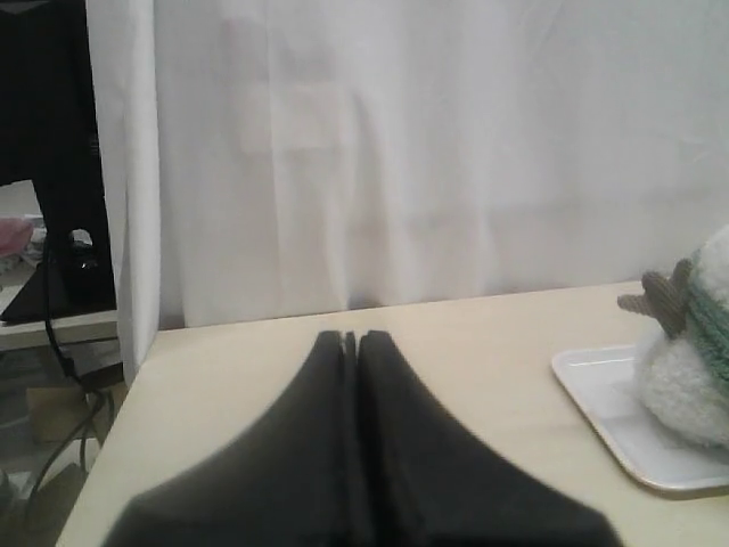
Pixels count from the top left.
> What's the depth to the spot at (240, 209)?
It's about 69.2 centimeters away.
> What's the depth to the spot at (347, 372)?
It's about 9.6 centimeters away.
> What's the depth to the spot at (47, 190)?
It's about 79.5 centimeters away.
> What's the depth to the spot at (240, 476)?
It's about 6.2 centimeters away.
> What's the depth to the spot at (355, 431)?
It's about 10.3 centimeters away.
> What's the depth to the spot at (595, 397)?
It's about 54.6 centimeters away.
